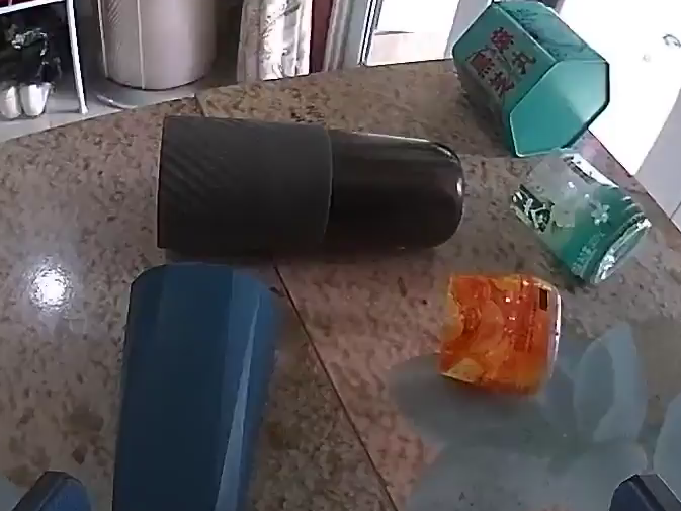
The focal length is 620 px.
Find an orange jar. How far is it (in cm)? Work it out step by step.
Pixel: (498, 330)
Endpoints: (492, 393), (508, 275)
Apparent size = sqrt((508 - 492)^2 + (393 - 275)^2) = 119 px
Physical size ≈ 6.1 cm
Distance = focal length * physical size / apparent size = 620 * 6.1 / 119 = 31.8 cm
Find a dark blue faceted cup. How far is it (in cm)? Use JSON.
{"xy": [191, 404], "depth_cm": 25.0}
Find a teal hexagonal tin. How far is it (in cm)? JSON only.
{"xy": [528, 78], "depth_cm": 41.9}
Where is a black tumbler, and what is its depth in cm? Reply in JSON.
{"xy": [307, 182], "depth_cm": 32.7}
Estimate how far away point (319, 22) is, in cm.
161.8
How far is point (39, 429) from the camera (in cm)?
28.7
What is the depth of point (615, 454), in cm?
33.3
